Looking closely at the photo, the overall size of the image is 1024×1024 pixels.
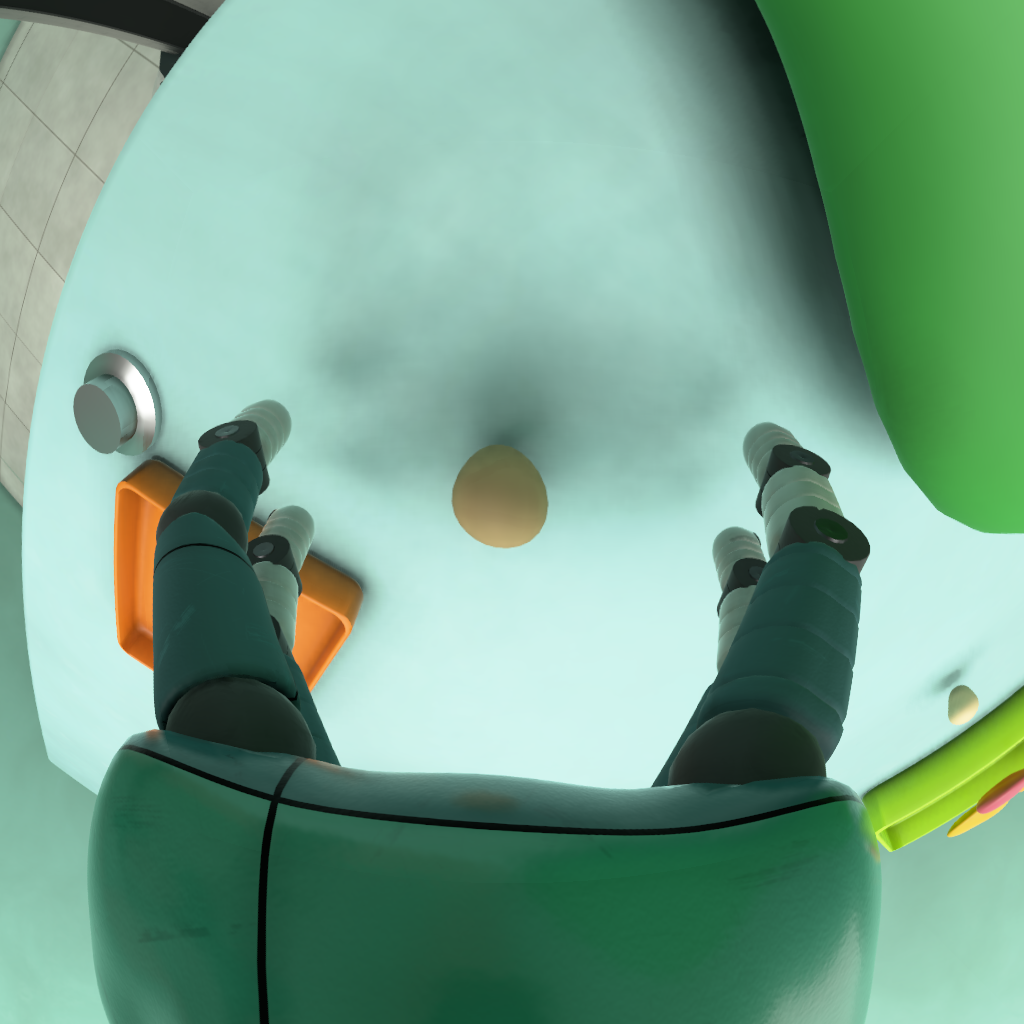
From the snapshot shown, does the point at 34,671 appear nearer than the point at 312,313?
No

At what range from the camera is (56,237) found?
65.9 centimetres

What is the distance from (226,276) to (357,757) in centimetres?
33.4

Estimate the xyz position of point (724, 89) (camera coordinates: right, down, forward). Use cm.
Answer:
(6.8, -13.5, 9.7)

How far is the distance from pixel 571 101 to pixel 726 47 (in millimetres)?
59

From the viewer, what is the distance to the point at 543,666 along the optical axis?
243 millimetres

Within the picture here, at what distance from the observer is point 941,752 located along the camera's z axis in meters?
0.348

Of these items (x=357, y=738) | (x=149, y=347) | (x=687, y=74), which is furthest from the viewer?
(x=357, y=738)

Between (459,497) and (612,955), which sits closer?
(612,955)

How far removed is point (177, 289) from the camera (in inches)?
5.43

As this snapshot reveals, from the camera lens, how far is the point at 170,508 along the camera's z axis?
0.236 feet

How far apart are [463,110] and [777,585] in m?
0.153

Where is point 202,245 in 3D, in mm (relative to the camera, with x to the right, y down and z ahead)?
(-115, -99, 129)

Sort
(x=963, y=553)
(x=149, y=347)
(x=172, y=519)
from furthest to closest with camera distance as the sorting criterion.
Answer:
(x=963, y=553) → (x=149, y=347) → (x=172, y=519)

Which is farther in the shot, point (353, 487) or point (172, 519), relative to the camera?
point (353, 487)

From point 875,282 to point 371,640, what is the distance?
25.6 centimetres

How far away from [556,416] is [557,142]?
0.095 metres

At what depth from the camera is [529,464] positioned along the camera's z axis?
14.6 centimetres

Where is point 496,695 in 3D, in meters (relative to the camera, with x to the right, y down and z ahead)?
(-0.009, 0.106, 0.260)

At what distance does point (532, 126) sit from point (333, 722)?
0.347m

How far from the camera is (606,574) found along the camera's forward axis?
0.206 metres

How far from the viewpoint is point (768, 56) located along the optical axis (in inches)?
3.41

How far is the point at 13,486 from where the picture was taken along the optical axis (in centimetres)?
109.7
